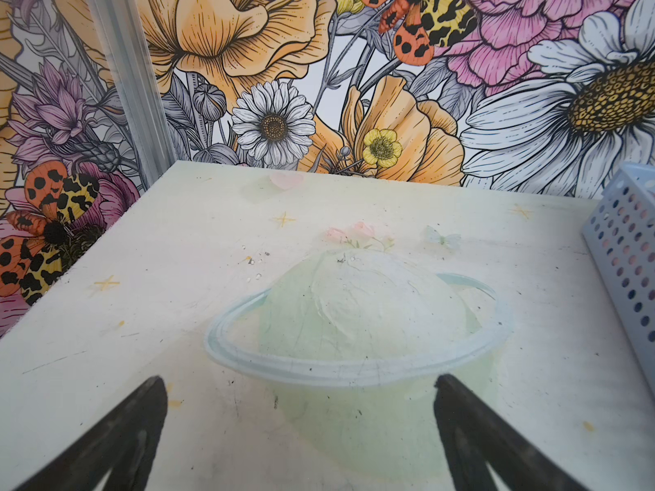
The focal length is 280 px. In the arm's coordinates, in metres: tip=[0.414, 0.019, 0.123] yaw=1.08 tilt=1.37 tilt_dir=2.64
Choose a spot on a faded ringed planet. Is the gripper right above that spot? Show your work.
Faded ringed planet: at (361, 323)
Going straight down, the gripper lands at: (294, 487)
Error right in the image ≈ 0.059 m
Error up in the image ≈ 0.104 m
Image right, in the arm's axes = (cos(yaw), sin(yaw)) = (cos(1.08), sin(1.08)) = (0.471, 0.882)
Image up, in the arm's axes = (-sin(yaw), cos(yaw)) = (-0.882, 0.471)
Move = error right * image right + error up * image up = 0.059 * (0.471, 0.882) + 0.104 * (-0.882, 0.471) = (-0.064, 0.101) m
Goal = tip + move = (0.414, 0.019) + (-0.064, 0.101) = (0.350, 0.120) m
Distance to move = sqrt((-0.064)^2 + 0.101^2) = 0.120 m
Lined up (within 0.02 m)? 0.120 >= 0.02, so no
